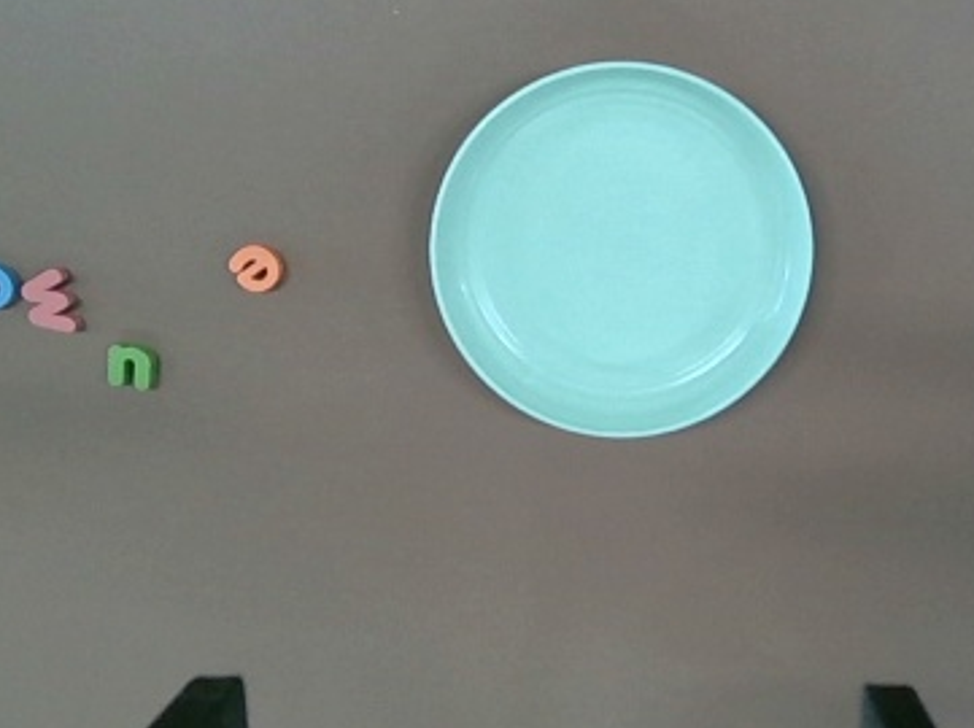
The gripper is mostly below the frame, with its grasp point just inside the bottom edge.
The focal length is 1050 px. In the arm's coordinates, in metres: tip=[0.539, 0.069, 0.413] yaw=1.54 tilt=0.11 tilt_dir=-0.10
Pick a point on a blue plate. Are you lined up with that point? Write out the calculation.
Blue plate: at (621, 217)
Spot straight below the gripper: (609, 265)
Offset right in the picture: about 0.007 m
Offset up in the picture: about 0.026 m
Picture right, in the arm's axes = (cos(yaw), sin(yaw)) = (cos(1.54), sin(1.54)) = (0.031, 1.000)
Picture up, in the arm's axes = (-sin(yaw), cos(yaw)) = (-1.000, 0.031)
Move = offset right * picture right + offset up * picture up = 0.007 * (0.031, 1.000) + 0.026 * (-1.000, 0.031) = (-0.026, 0.008) m
Goal = tip + move = (0.539, 0.069) + (-0.026, 0.008) = (0.513, 0.077) m
Distance to move = sqrt((-0.026)^2 + 0.008^2) = 0.027 m
Lined up (within 0.02 m)? 0.027 >= 0.02, so no
